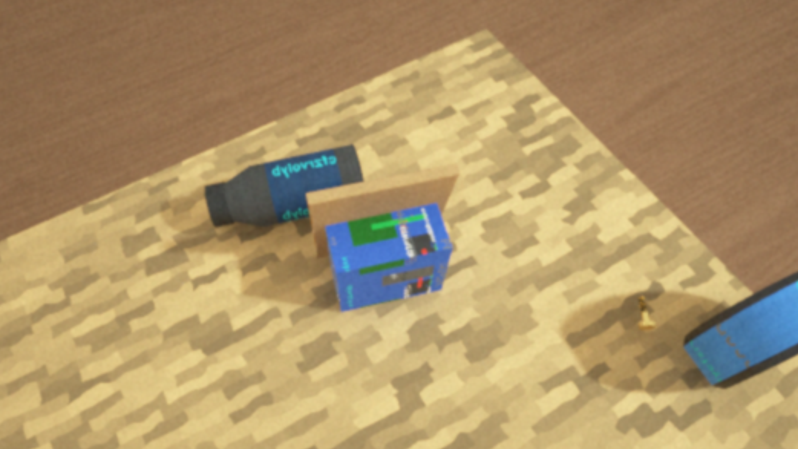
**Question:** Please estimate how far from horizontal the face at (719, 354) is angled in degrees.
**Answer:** 80

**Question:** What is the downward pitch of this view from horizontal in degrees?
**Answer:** 58

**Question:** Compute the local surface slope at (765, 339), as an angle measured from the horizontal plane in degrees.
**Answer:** 47

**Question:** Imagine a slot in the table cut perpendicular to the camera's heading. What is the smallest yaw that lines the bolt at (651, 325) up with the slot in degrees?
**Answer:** 90

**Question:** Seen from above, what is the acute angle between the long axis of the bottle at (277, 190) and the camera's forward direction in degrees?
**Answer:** 70

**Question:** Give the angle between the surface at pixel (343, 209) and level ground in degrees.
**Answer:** 80

